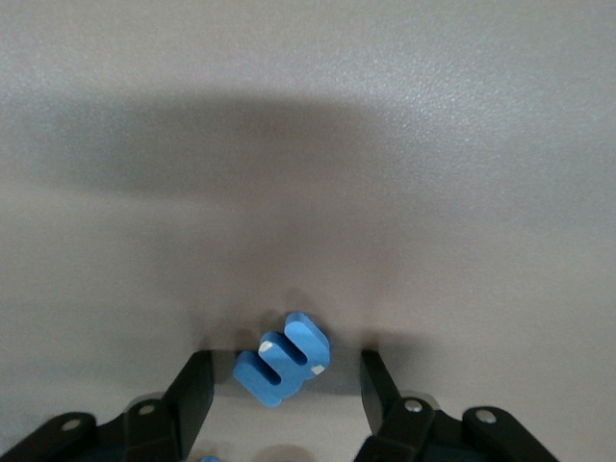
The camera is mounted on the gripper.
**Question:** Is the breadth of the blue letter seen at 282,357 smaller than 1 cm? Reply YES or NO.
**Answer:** NO

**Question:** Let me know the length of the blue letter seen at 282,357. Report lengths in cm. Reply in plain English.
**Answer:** Roughly 3.8 cm at its longest.

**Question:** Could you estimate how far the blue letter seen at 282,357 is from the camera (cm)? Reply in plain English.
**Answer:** Approximately 14.1 cm.

